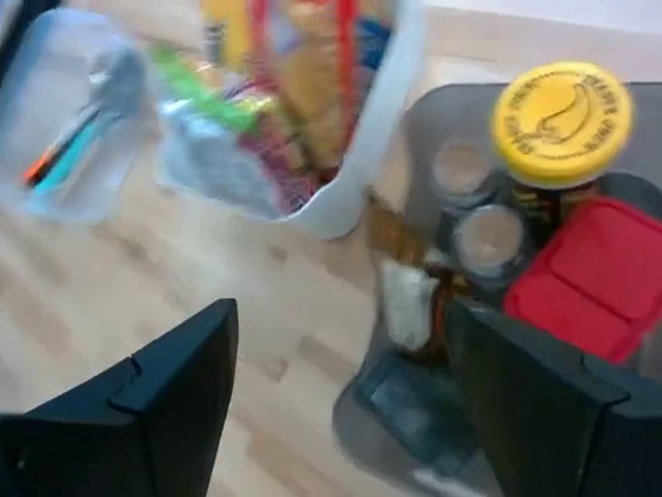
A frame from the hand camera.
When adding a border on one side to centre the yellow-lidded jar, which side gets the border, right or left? right
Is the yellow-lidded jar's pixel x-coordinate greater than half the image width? yes
